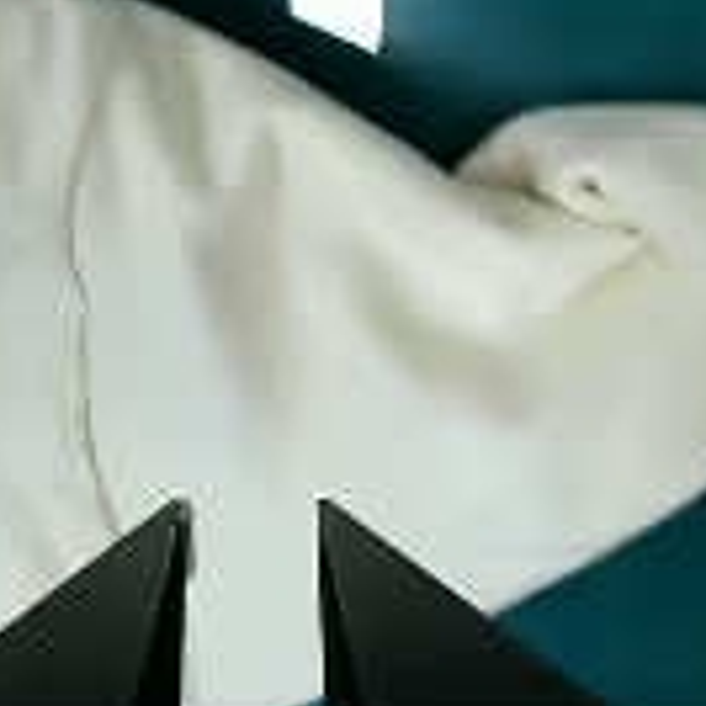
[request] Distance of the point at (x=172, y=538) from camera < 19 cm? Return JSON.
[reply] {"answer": true}
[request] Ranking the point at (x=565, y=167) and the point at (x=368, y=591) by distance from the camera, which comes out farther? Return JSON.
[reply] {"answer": "point at (x=565, y=167)"}
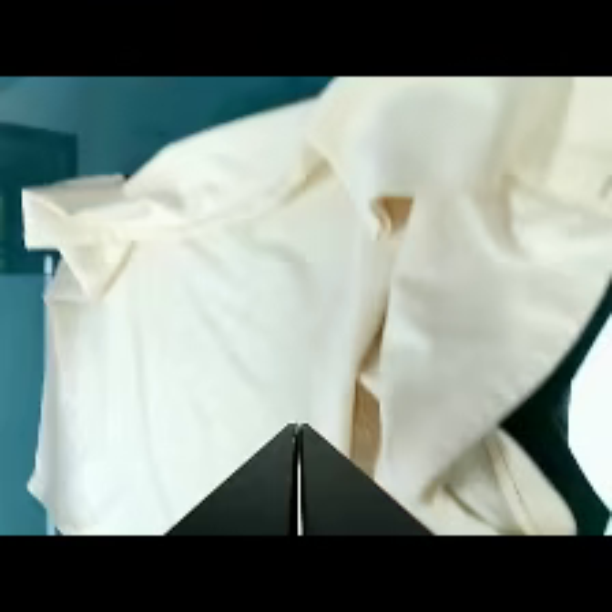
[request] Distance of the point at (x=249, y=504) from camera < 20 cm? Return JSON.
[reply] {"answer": true}
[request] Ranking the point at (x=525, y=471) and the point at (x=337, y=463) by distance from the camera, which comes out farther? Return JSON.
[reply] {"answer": "point at (x=525, y=471)"}
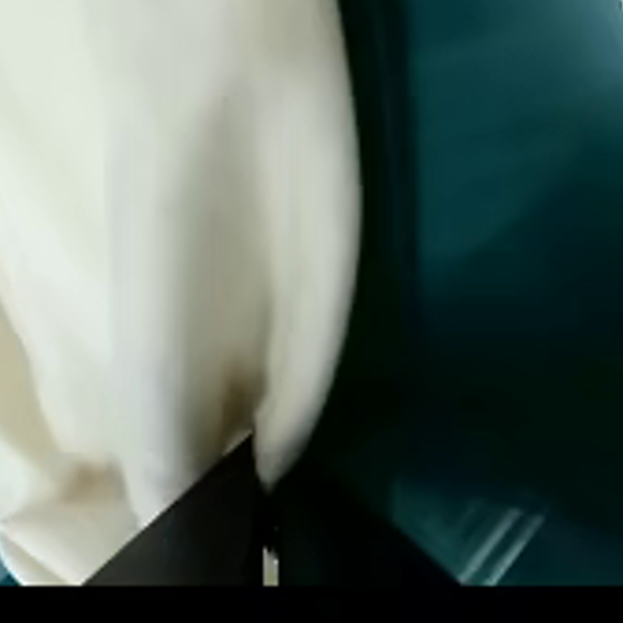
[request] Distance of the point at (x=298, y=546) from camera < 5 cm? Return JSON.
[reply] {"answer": false}
